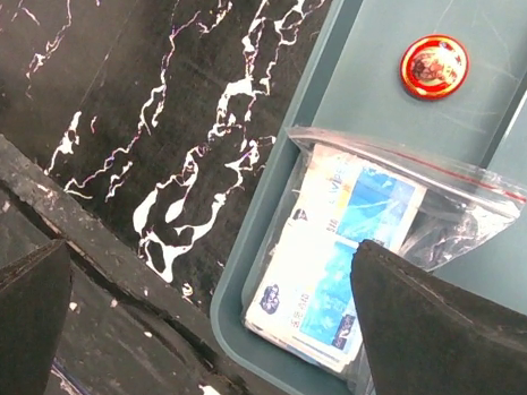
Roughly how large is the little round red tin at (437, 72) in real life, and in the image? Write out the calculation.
Real size ≈ 2.6 cm
Edges: (420, 38), (448, 95)
Apparent size = sqrt((448 - 420)^2 + (95 - 38)^2) = 64 px
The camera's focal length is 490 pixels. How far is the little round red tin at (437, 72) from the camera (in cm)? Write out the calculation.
Distance = focal length * real size / apparent size = 490 * 2.6 / 64 = 19.9 cm
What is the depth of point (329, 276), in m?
0.217
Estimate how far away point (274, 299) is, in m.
0.226
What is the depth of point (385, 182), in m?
0.203
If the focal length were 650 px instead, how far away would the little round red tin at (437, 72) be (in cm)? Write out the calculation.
Distance = focal length * real size / apparent size = 650 * 2.6 / 64 = 26.4 cm
